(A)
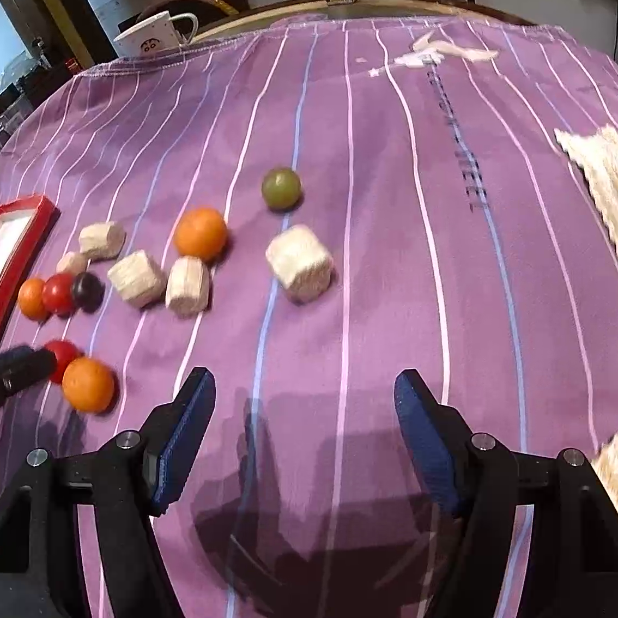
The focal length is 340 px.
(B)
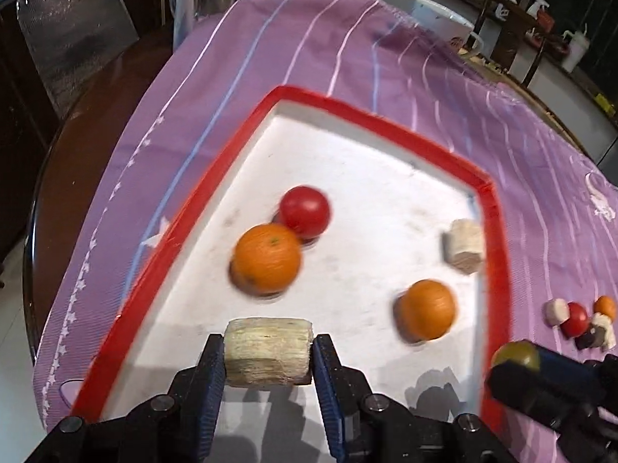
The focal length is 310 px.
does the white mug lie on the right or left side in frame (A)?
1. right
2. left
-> 2. left
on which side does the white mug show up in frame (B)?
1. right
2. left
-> 1. right
